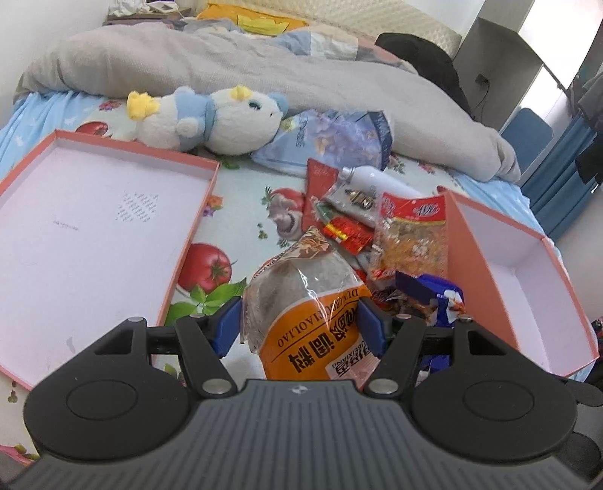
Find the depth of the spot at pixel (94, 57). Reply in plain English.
From the viewpoint of this photo, the spot at pixel (94, 57) is 38.2 cm away.
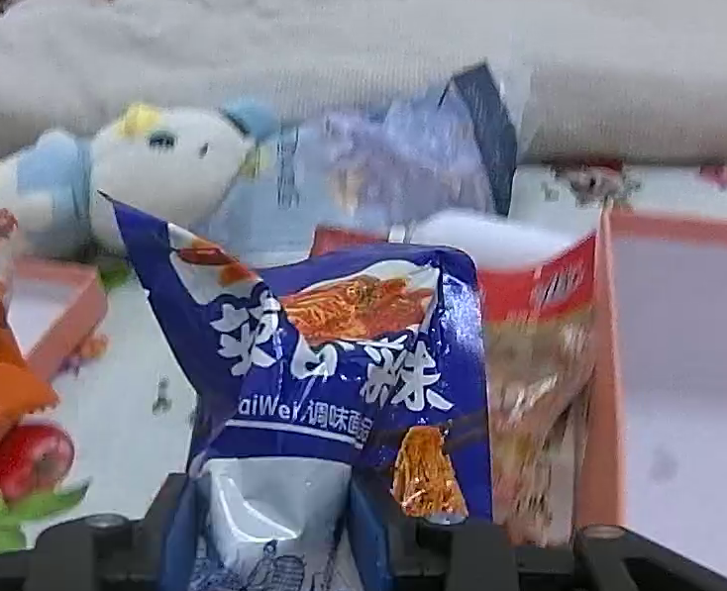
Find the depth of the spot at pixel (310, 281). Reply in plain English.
From the viewpoint of this photo, the spot at pixel (310, 281) is 15.2 cm away.
